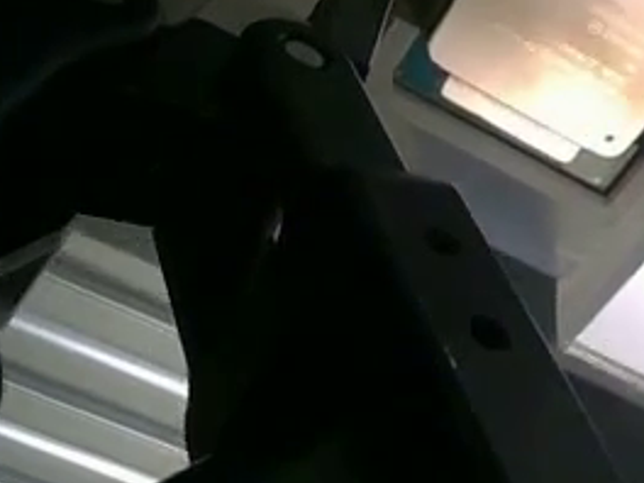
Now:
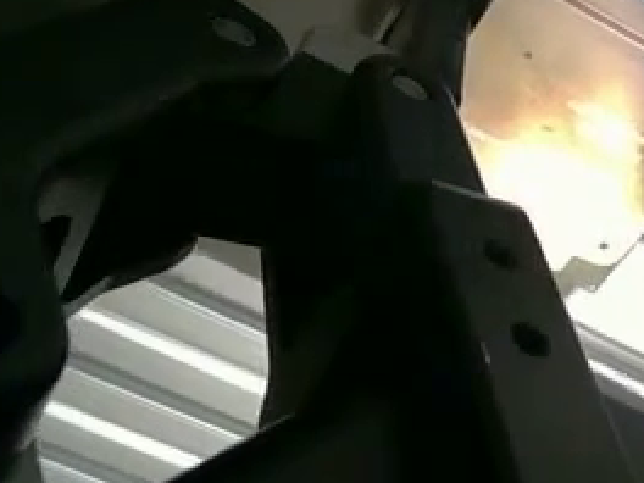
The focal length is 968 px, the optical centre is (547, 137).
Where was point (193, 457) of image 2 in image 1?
out of view
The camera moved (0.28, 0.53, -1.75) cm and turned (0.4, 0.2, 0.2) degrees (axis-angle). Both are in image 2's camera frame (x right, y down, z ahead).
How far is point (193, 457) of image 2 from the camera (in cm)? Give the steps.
In image 1: out of view, so can't triangulate
Estimated depth: about 27.7 cm
